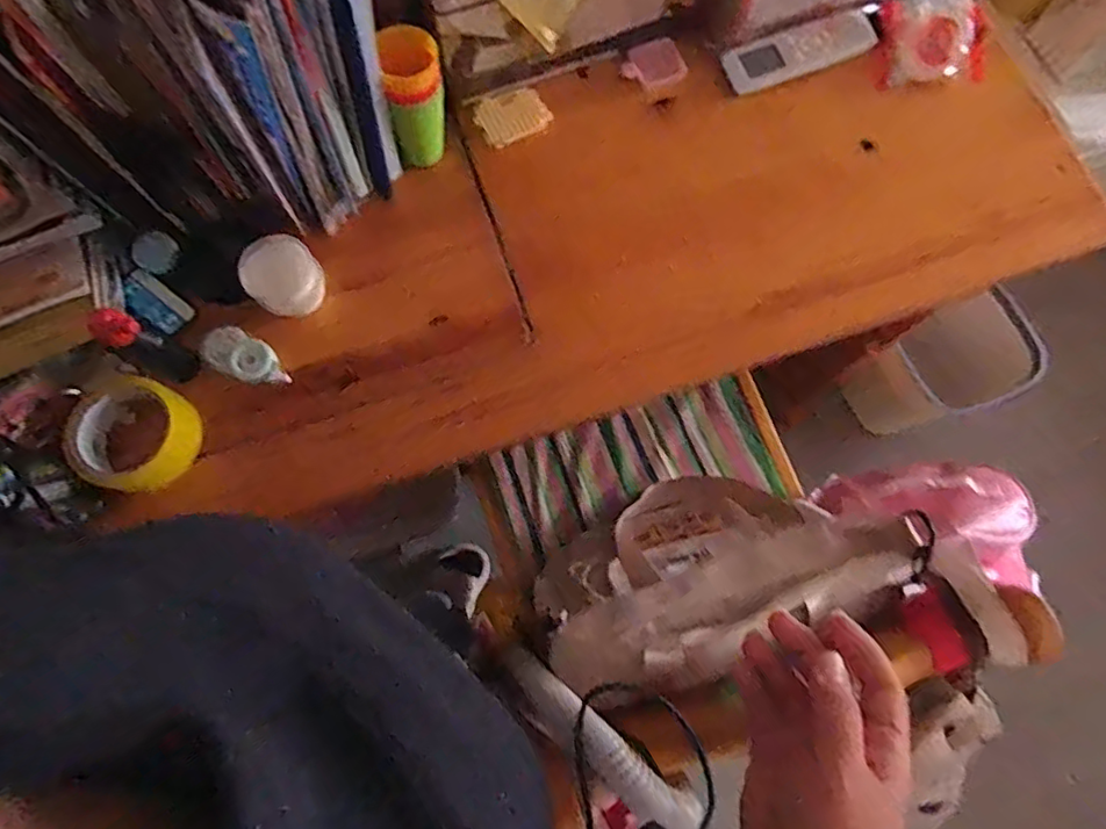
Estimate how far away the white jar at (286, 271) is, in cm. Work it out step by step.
Opposite edges: (238, 276), (325, 276)
True size across the view: about 8.2 cm
Size in pixels = 325 - 238 = 87 px
Focal length: about 650 px
Depth = focal length * true size / size in pixels = 650 * 8.2 / 87 = 61.3 cm
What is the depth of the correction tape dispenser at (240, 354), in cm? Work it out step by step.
Opposite edges: (204, 336), (290, 383)
True size across the view: about 9.2 cm
Size in pixels = sqrt((290 - 204)^2 + (383 - 336)^2) = 98 px
Depth = focal length * true size / size in pixels = 650 * 9.2 / 98 = 61.0 cm
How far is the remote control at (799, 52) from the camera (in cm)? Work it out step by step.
Opposite edges: (725, 76), (872, 24)
True size across the view: about 17.2 cm
Size in pixels = sqrt((872 - 725)^2 + (76 - 24)^2) = 156 px
Depth = focal length * true size / size in pixels = 650 * 17.2 / 156 = 71.7 cm
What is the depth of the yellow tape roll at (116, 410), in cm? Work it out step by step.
Opposite edges: (62, 435), (204, 435)
True size across the view: about 12.5 cm
Size in pixels = 204 - 62 = 142 px
Depth = focal length * true size / size in pixels = 650 * 12.5 / 142 = 57.2 cm
